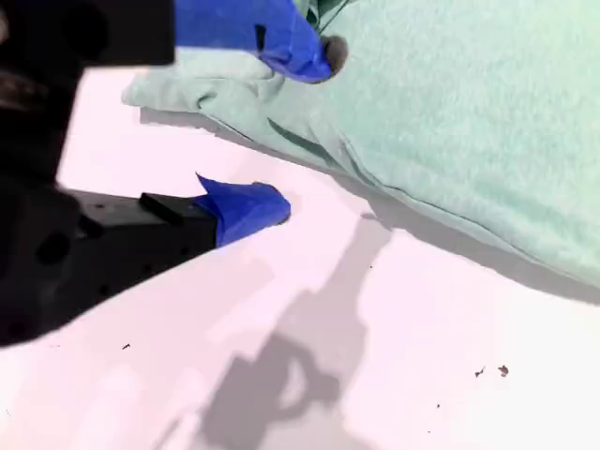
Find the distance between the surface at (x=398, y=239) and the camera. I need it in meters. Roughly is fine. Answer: about 0.16 meters
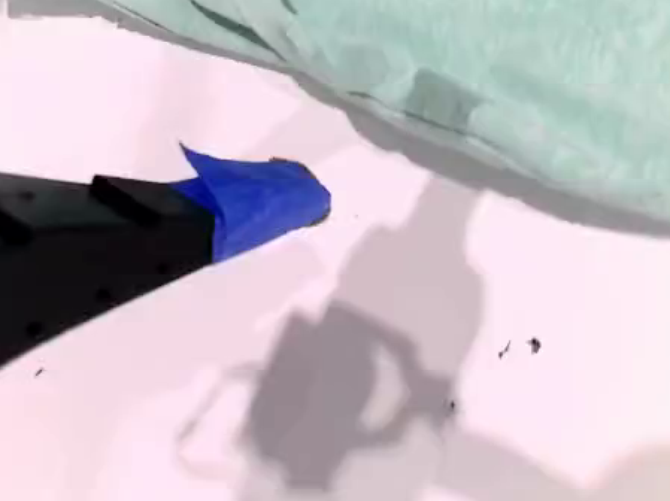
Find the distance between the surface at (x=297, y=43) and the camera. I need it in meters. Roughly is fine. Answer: about 0.18 meters
